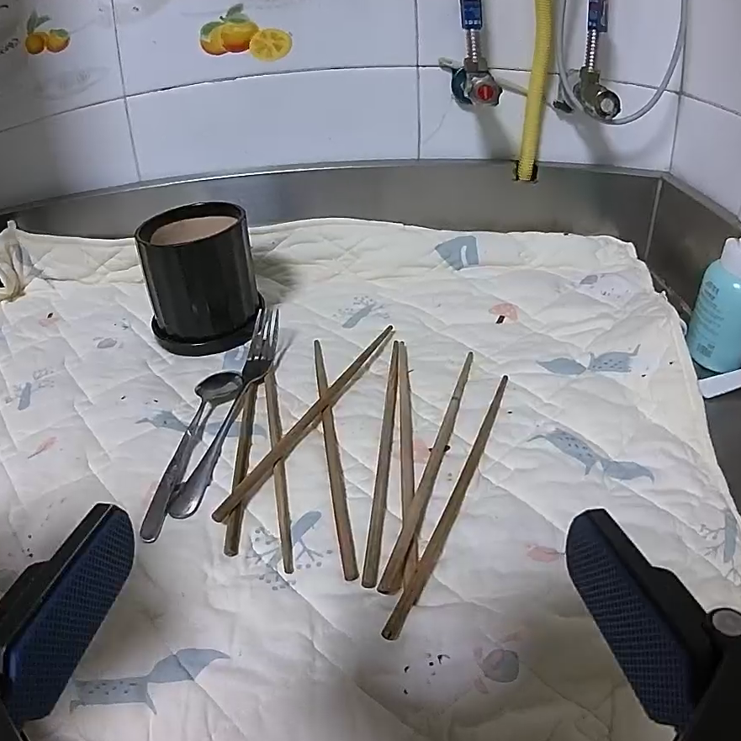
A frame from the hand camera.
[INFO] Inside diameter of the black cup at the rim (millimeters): 99 mm
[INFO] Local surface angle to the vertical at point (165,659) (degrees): 90 deg
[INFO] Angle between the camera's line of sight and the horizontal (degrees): 39 deg
